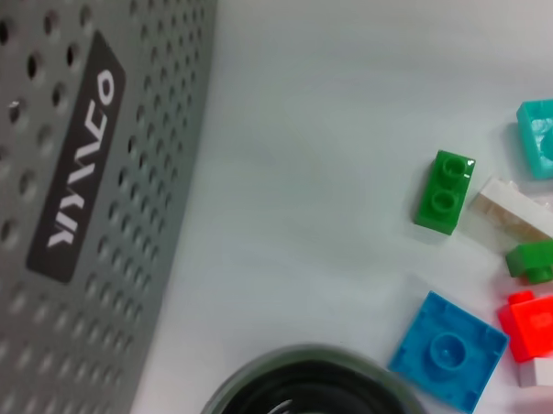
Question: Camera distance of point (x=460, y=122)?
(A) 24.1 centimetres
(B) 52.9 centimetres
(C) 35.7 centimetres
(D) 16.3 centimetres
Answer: A

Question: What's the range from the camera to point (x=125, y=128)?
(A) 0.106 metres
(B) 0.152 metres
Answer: B

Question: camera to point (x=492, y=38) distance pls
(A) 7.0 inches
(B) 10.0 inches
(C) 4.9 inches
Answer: B

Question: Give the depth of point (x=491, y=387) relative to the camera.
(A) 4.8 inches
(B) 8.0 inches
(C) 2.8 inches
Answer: B

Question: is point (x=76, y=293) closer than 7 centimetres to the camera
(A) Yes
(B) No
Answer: B

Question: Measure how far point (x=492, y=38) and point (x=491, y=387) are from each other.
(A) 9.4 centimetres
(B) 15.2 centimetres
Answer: B

